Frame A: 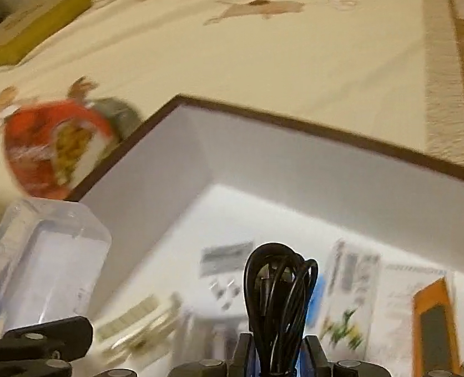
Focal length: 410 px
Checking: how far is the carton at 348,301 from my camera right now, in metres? about 0.285 metres
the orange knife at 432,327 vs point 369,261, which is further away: point 369,261
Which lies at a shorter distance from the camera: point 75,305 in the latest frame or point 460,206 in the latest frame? point 75,305 in the latest frame
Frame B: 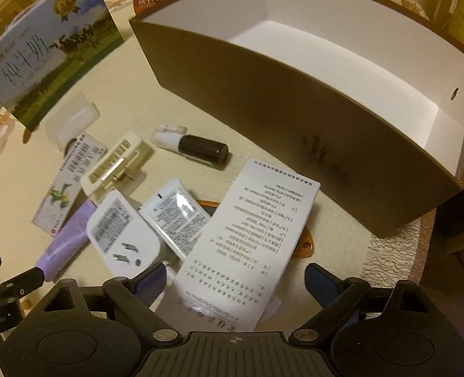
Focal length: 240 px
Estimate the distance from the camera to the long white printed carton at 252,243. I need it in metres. about 0.150 metres
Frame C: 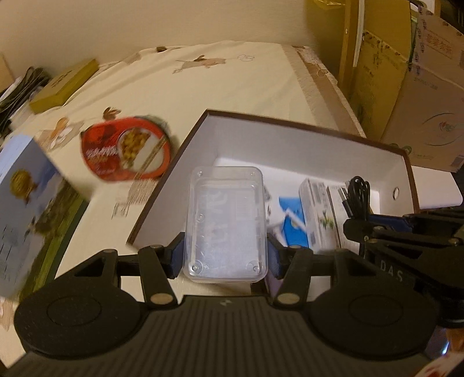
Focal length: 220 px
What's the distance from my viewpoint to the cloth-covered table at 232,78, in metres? about 0.634 metres
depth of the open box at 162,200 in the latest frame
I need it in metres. about 0.272 metres
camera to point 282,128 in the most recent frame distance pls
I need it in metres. about 0.318 metres
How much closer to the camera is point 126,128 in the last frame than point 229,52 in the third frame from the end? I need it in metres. 0.336 metres
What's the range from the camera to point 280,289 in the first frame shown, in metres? about 0.138 metres
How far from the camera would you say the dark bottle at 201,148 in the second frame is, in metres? about 0.233 metres
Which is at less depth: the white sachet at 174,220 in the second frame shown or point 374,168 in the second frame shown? point 374,168 in the second frame shown
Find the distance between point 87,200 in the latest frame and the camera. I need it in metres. about 0.395 metres
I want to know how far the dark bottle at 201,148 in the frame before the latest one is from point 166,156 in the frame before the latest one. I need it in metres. about 0.052 metres
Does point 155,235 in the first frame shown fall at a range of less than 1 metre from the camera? yes
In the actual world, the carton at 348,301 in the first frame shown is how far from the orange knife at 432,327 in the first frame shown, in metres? about 0.068 metres
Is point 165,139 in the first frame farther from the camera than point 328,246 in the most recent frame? yes
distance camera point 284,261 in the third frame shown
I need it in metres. about 0.102 metres
